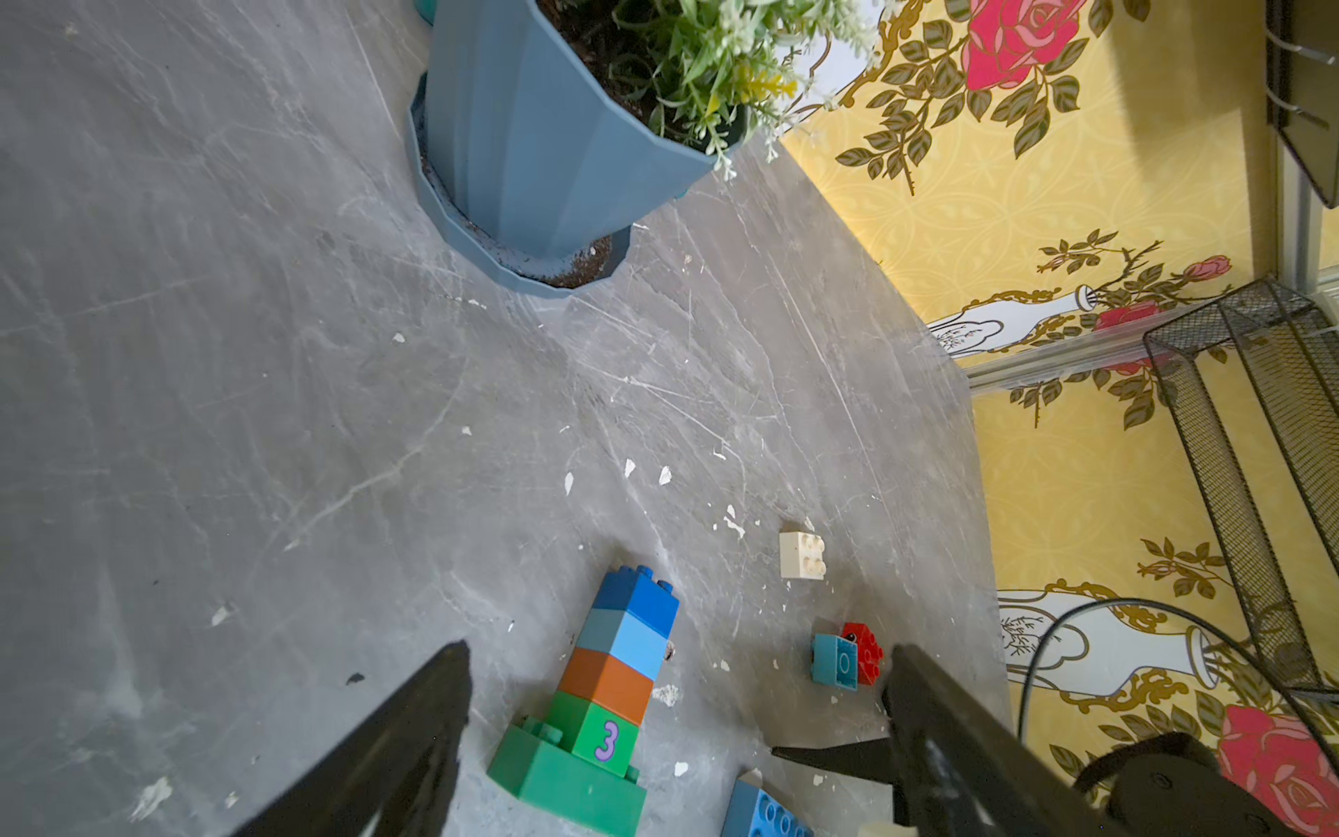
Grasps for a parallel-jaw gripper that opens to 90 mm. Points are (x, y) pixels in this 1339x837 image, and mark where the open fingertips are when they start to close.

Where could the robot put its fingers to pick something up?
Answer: [[819, 603], [832, 721]]

